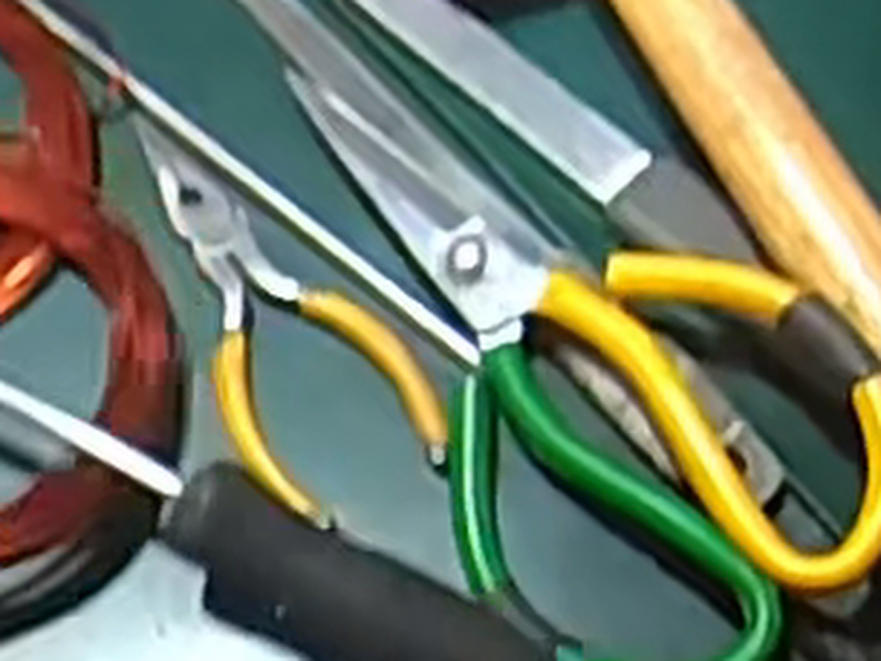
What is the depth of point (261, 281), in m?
0.464
